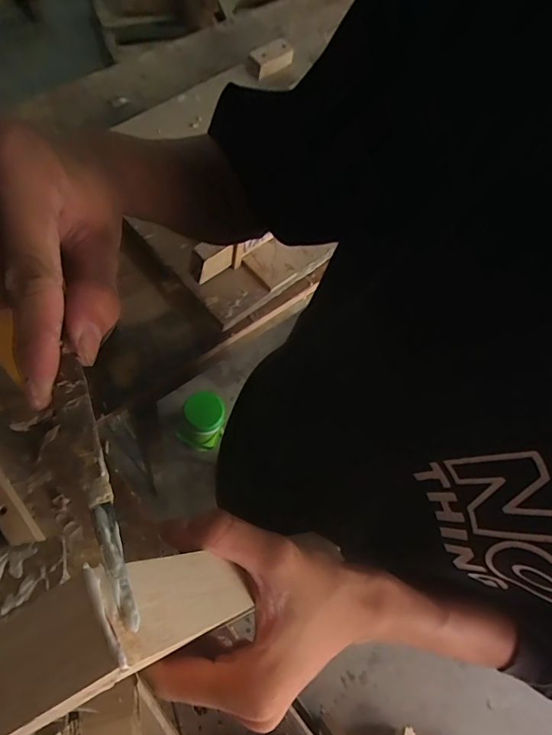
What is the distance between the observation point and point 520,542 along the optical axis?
20.7 cm

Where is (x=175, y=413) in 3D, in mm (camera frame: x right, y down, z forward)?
(-338, 164, 1381)

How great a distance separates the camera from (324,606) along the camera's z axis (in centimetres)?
18.3

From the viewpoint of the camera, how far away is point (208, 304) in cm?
67.6

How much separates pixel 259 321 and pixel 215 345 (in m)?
0.10

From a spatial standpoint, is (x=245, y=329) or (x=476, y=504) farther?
(x=245, y=329)

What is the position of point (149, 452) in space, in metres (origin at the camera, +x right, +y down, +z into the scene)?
(-0.416, 0.284, 1.315)

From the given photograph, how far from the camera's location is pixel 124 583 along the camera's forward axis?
0.11 meters

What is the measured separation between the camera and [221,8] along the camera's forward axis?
94.01 inches

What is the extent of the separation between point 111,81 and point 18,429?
720 millimetres

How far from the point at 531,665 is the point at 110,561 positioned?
1.022 feet

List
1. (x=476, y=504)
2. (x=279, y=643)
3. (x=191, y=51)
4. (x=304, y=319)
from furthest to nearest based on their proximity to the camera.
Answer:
(x=191, y=51), (x=304, y=319), (x=476, y=504), (x=279, y=643)

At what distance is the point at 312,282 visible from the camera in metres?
0.78

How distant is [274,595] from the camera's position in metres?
0.17

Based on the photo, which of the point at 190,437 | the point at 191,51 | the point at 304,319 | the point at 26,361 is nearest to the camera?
the point at 26,361

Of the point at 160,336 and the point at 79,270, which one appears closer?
the point at 79,270

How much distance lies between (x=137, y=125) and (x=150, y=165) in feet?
1.95

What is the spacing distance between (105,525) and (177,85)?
1068 millimetres

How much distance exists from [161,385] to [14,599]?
387 millimetres

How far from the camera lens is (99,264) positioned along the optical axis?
0.589ft

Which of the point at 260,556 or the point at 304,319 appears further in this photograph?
the point at 304,319

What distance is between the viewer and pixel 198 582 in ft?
0.48

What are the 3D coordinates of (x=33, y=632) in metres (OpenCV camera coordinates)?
(-0.068, 0.074, 0.099)
